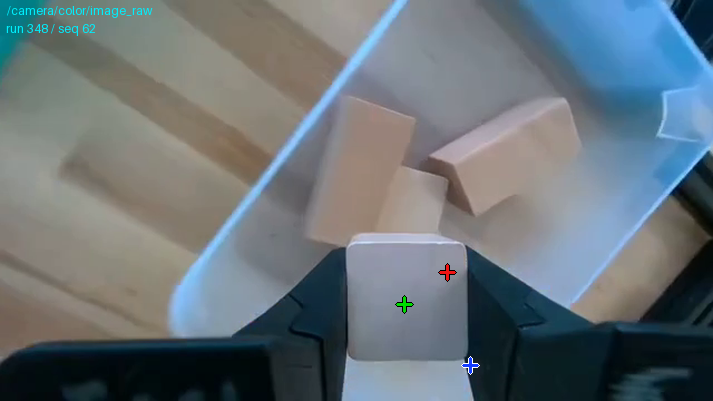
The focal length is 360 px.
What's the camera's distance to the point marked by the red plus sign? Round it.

9 cm

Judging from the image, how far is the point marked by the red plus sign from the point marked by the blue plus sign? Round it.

2 cm

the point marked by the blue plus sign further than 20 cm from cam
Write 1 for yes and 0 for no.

0

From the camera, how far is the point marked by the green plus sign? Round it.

9 cm

